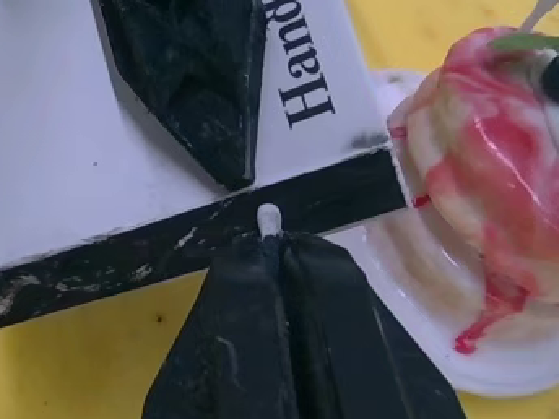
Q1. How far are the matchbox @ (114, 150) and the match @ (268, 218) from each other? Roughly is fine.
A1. around 3 cm

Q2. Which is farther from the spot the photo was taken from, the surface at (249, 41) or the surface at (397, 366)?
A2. the surface at (249, 41)

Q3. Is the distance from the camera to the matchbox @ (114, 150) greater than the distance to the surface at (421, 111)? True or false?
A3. false

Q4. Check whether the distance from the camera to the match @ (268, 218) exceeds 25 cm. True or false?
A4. false

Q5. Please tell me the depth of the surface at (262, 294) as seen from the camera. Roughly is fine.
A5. around 8 cm

